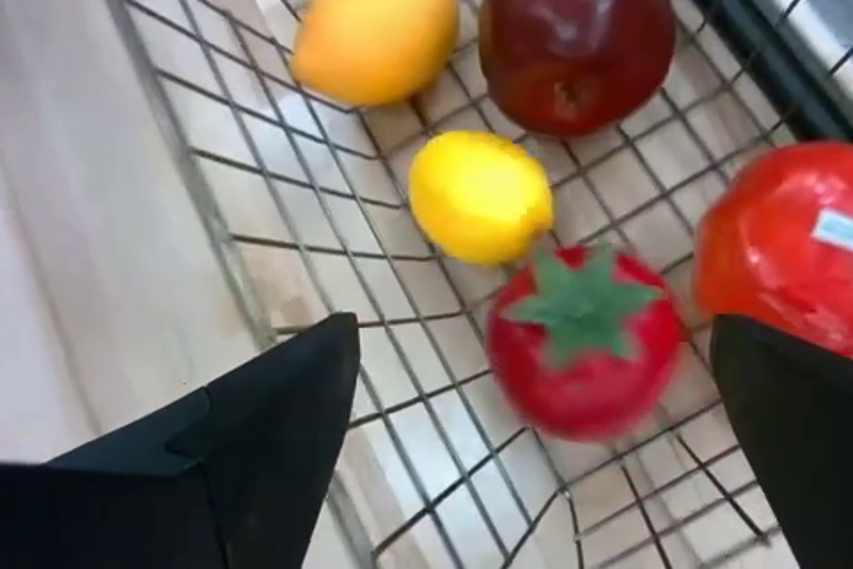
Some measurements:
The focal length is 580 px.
Question: Determine whether the red tomato is within 3 centimetres of the end-effector fingertips.
Answer: no

Question: In a straight line, how far is the red stickered fruit from the fingertips? A rough figure will do. Don't use digits.
Answer: twelve centimetres

